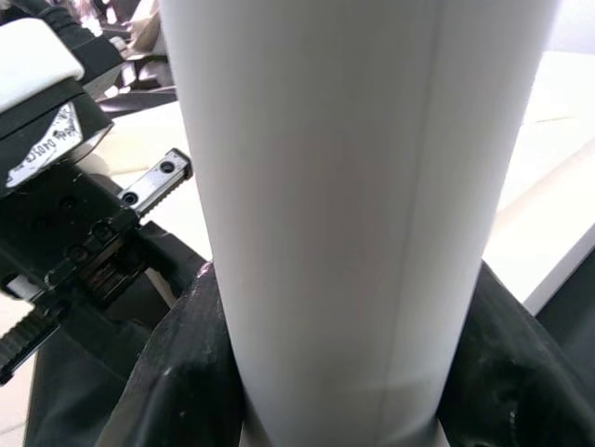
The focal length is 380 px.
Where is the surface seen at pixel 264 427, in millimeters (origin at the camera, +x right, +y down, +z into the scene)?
(-5, 35, 62)

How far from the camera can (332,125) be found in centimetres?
4.2

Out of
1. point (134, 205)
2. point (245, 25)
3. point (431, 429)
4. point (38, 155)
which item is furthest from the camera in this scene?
point (134, 205)

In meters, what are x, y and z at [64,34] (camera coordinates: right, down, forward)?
(-0.063, -0.049, 0.102)

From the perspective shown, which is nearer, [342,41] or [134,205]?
[342,41]

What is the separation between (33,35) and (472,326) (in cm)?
11.3

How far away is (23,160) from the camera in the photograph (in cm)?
8.8

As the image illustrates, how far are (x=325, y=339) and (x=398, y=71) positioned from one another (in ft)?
0.114

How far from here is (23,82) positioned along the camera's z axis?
0.287ft

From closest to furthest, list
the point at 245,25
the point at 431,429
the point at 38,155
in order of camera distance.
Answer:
the point at 245,25 → the point at 431,429 → the point at 38,155

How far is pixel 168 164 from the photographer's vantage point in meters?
0.147

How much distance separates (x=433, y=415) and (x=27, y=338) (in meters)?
0.126

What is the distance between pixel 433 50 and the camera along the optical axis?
0.038 m

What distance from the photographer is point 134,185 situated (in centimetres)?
13.6

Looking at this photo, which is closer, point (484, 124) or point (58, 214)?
point (484, 124)

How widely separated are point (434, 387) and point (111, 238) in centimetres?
10.6

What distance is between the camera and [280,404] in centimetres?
5.7

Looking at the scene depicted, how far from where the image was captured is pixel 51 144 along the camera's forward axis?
0.091 m

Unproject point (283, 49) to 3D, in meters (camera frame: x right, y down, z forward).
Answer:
(-0.001, -0.017, 0.038)

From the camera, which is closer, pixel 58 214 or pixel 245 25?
pixel 245 25

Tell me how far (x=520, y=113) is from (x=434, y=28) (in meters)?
0.016

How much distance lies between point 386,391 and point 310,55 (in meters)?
0.046

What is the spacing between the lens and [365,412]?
5.6 cm
